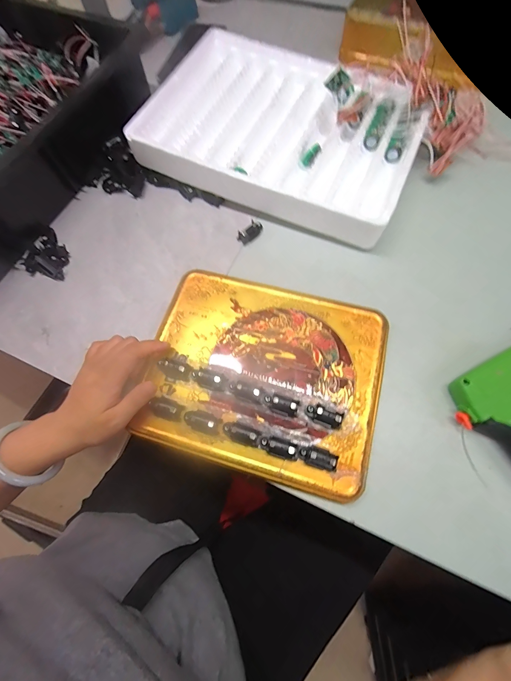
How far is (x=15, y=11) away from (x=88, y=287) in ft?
1.537

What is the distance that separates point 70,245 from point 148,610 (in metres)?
0.428

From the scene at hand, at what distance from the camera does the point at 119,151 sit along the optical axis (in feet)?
1.357

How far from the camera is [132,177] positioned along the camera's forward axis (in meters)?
0.412

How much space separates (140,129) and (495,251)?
46.4 centimetres

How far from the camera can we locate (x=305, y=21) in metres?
0.633

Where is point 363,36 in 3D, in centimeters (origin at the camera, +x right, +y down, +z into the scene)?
(16.1, -45.5, 43.9)

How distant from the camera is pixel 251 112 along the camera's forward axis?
398 mm

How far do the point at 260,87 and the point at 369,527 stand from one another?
548 millimetres

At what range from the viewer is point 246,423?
11.14 inches

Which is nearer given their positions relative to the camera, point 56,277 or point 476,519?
point 476,519

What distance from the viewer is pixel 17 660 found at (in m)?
0.180

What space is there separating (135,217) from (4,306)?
19.4 centimetres

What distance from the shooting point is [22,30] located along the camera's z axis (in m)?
0.472

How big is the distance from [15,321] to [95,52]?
407 mm

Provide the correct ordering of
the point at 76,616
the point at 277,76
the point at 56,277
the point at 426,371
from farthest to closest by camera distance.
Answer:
the point at 277,76 > the point at 56,277 > the point at 426,371 > the point at 76,616

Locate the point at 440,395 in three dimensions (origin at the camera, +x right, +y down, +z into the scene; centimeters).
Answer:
(18.5, 5.5, 29.2)

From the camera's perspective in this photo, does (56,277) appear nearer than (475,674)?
No

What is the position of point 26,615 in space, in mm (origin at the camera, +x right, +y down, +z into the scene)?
(-155, 186, 199)

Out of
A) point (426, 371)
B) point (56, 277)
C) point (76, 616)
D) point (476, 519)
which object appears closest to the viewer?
point (76, 616)

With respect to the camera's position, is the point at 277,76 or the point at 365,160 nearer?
the point at 365,160

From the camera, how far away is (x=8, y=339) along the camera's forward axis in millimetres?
340

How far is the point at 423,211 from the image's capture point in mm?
374
